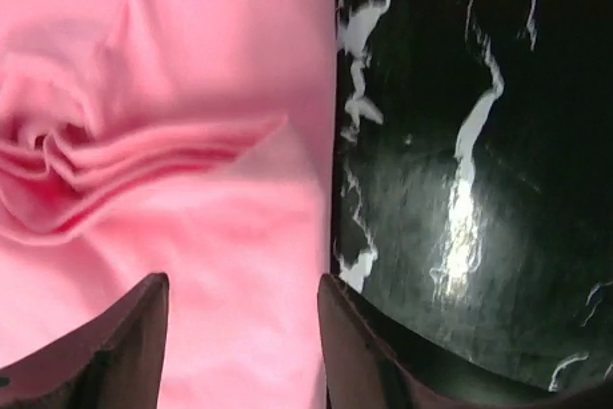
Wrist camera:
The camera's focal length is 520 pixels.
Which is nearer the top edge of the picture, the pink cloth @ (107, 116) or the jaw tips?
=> The pink cloth @ (107, 116).
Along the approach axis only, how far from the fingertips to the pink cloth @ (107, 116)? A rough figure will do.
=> 8 cm.
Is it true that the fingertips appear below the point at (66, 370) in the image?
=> No.
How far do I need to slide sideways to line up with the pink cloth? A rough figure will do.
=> 5 cm to the left.
